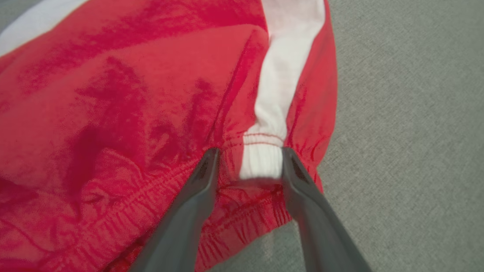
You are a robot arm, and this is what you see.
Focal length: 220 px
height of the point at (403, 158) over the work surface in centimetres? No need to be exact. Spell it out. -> zero centimetres
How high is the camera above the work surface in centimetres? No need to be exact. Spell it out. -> twelve centimetres
